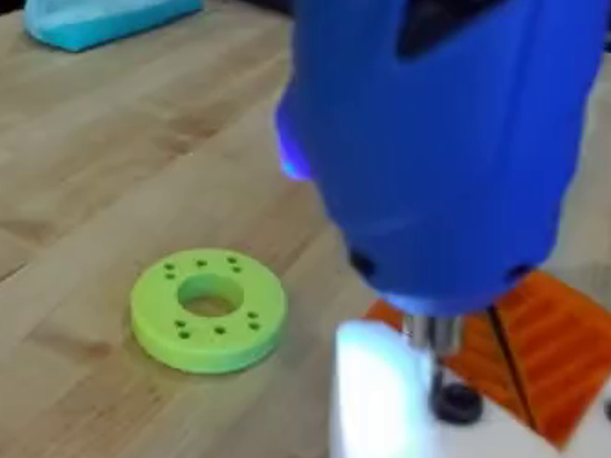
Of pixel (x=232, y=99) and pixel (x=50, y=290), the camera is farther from pixel (x=232, y=99).
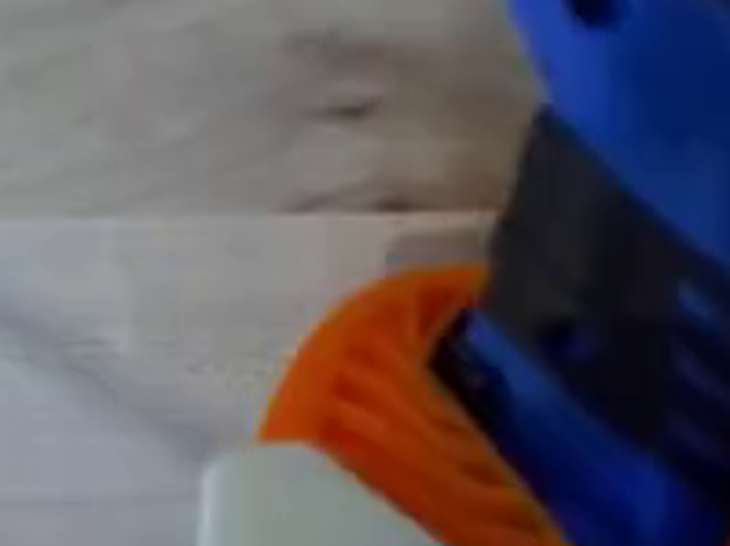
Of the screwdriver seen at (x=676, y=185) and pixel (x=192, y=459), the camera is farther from pixel (x=192, y=459).
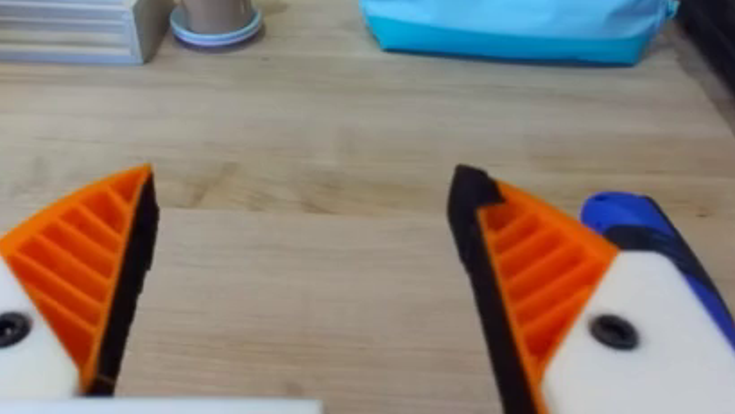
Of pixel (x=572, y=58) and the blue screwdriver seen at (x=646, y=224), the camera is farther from pixel (x=572, y=58).
